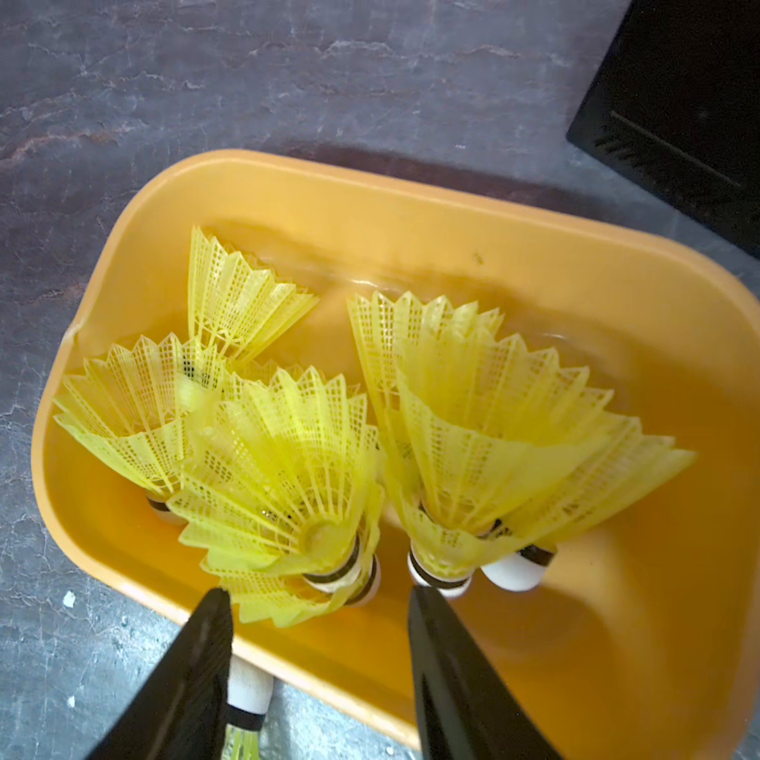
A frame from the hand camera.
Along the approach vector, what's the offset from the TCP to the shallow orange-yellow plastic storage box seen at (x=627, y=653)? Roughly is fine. Approx. 33 millimetres
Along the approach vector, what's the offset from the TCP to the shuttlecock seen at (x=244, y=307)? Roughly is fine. Approx. 111 millimetres
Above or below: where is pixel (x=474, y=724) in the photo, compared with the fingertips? Below
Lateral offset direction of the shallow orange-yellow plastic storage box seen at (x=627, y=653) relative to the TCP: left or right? Right
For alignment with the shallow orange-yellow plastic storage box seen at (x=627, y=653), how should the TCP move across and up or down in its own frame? Right by 110 millimetres / down by 65 millimetres
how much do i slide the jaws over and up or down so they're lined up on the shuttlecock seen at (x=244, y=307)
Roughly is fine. Left by 33 millimetres / up by 30 millimetres
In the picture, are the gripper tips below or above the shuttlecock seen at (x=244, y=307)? Below
